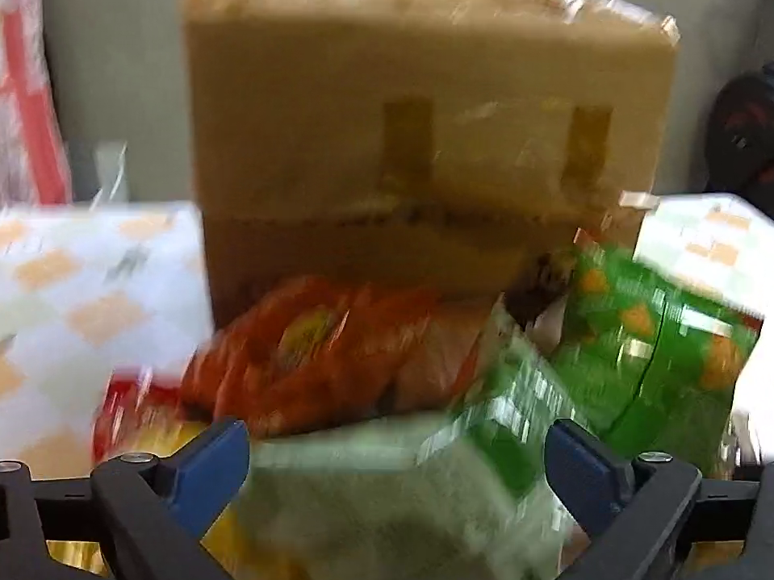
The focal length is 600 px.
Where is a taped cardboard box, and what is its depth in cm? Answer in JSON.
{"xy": [394, 133], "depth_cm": 30.6}
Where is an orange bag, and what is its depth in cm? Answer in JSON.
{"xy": [317, 352], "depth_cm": 24.9}
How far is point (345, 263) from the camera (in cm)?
34.4
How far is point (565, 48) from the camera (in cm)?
29.1
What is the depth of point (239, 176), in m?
0.309
